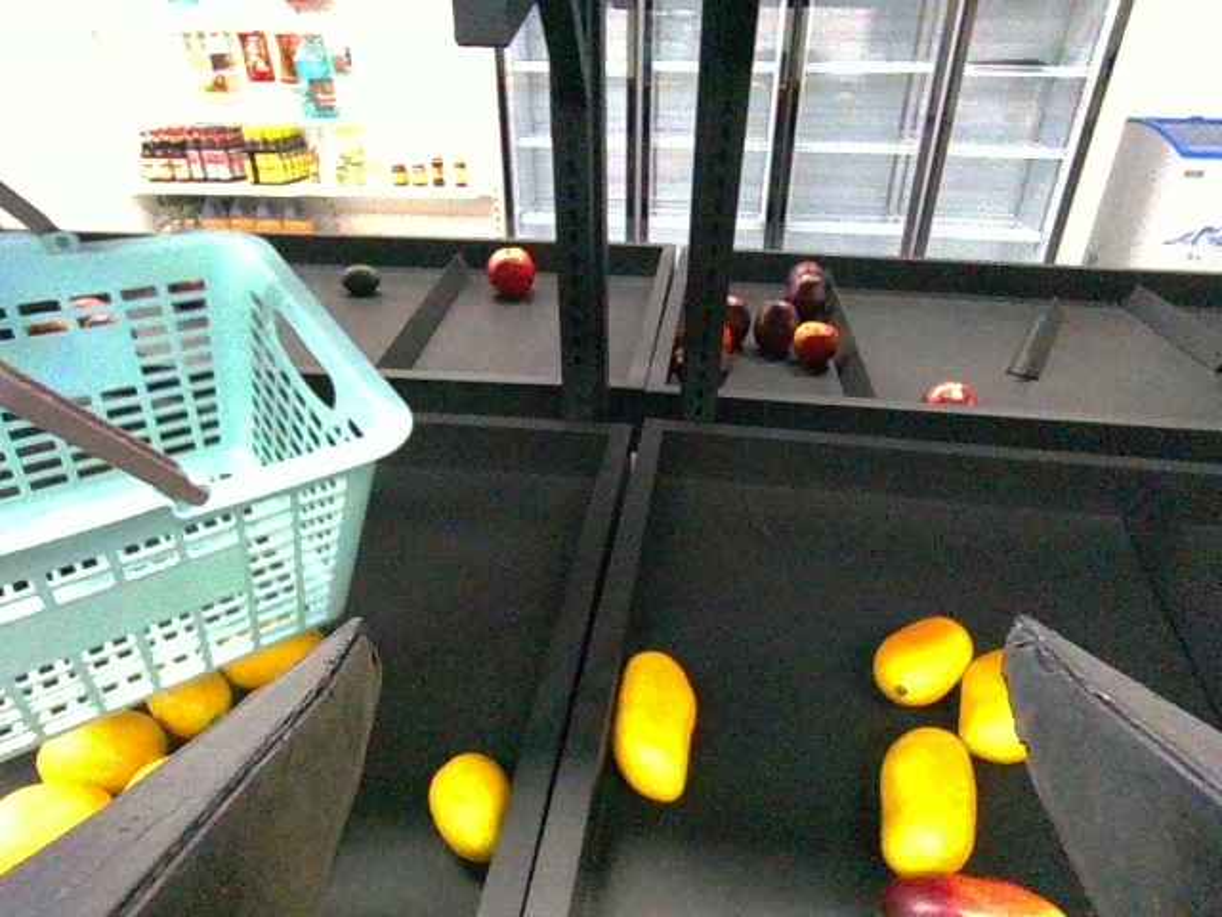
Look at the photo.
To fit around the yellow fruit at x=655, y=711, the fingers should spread 2.3 inches.
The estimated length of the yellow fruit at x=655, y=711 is 4.6 inches.
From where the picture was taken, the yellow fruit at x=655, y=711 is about 22.8 inches away.
